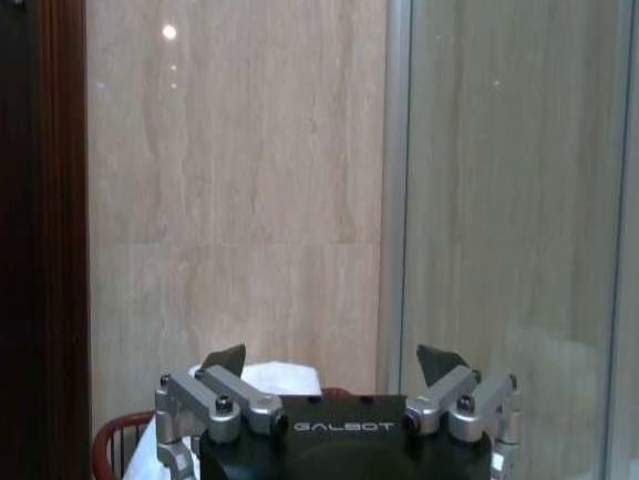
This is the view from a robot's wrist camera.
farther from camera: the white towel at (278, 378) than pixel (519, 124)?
yes
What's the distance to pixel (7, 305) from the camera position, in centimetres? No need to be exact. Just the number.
57
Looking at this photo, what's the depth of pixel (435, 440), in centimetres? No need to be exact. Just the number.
12
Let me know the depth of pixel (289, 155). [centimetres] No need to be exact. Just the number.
62
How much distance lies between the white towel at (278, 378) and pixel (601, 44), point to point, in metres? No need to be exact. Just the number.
0.50
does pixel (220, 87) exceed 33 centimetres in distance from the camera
yes
